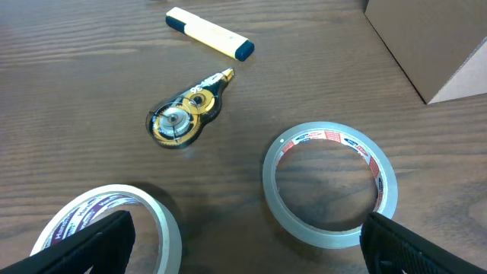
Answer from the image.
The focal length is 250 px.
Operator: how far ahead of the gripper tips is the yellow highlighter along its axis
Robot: Something like 20.5cm.
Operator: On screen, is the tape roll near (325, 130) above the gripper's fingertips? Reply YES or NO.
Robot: YES.
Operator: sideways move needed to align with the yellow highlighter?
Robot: It's 2.2cm to the left.
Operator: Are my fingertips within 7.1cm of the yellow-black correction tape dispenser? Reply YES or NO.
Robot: NO
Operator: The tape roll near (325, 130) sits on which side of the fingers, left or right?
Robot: right
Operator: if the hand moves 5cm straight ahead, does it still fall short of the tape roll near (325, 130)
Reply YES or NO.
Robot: YES
